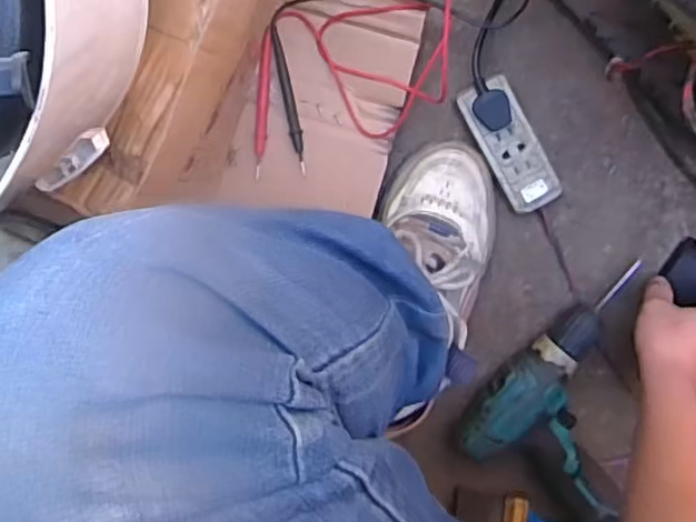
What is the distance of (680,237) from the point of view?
705mm

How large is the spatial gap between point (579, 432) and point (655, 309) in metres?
0.178

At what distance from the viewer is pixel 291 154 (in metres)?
0.643

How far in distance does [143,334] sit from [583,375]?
63.6 cm

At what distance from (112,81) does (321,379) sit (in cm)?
26.5

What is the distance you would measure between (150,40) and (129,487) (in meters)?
0.355

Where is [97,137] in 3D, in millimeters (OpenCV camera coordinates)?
(-163, -82, 438)

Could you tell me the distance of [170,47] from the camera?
0.465 metres

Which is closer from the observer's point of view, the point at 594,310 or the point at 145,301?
the point at 145,301

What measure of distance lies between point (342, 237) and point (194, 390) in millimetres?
185

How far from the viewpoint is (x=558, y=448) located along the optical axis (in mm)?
720

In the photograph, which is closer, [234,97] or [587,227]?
[234,97]

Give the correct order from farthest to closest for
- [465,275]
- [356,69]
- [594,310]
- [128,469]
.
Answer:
[594,310], [356,69], [465,275], [128,469]

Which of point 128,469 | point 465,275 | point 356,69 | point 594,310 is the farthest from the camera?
point 594,310

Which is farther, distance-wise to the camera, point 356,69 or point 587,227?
point 587,227

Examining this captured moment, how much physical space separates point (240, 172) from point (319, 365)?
0.410 m

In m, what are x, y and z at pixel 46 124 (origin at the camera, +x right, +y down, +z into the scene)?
(-0.181, -0.083, 0.403)

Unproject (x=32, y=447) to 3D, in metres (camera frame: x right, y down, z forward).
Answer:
(-0.084, 0.048, 0.192)

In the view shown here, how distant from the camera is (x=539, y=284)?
2.329 ft

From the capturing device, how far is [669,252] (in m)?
0.708

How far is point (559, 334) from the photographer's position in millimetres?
702

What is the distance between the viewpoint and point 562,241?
27.56 inches

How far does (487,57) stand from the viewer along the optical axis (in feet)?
2.162
